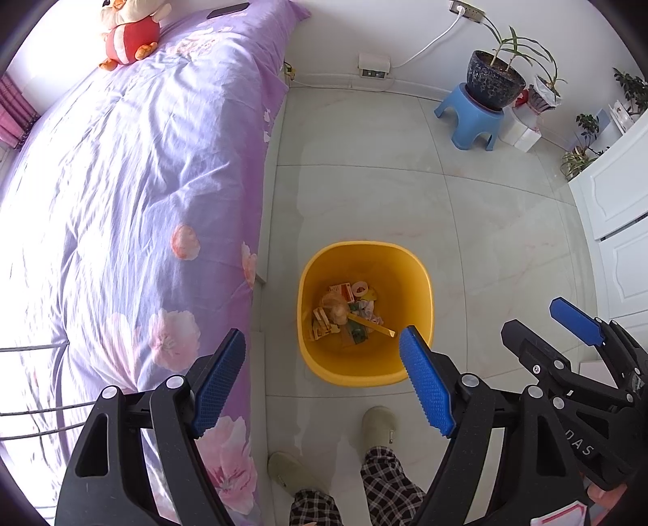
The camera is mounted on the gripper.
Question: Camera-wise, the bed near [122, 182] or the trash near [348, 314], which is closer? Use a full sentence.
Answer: Of the trash near [348, 314] and the bed near [122, 182], the one nearer the lens is the bed.

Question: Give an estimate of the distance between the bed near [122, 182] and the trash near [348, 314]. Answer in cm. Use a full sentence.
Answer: The bed near [122, 182] and the trash near [348, 314] sit about 51.7 cm from each other.

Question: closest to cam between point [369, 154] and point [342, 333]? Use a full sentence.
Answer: In the comparison between point [369, 154] and point [342, 333], the closer to the camera is point [342, 333].

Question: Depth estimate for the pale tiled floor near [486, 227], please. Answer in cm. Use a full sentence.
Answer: The camera is separated from the pale tiled floor near [486, 227] by 80.9 cm.

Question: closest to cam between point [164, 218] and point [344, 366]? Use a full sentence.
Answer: Depth-wise, of point [164, 218] and point [344, 366], the nearer is point [164, 218].

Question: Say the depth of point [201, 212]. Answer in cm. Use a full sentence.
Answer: The range from the camera to point [201, 212] is 29.2 cm.

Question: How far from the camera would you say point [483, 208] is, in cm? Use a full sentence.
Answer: Point [483, 208] has a depth from the camera of 83.0 cm.

